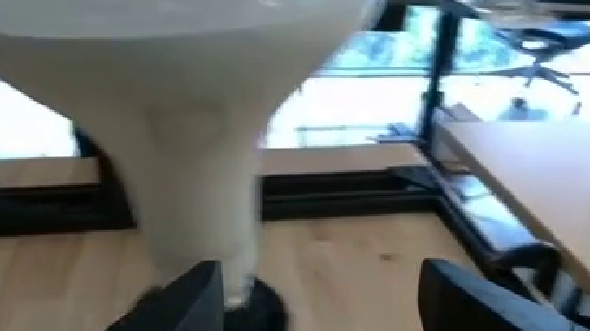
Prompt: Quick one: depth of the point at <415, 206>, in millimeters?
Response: Looks like 643 mm.

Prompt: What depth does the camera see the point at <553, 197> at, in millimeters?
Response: Around 724 mm.

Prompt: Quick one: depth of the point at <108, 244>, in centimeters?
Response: Its depth is about 55.1 cm.

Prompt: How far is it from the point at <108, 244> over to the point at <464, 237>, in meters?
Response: 0.386 m

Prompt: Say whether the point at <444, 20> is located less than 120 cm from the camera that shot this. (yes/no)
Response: No

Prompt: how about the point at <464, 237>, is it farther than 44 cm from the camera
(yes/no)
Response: Yes

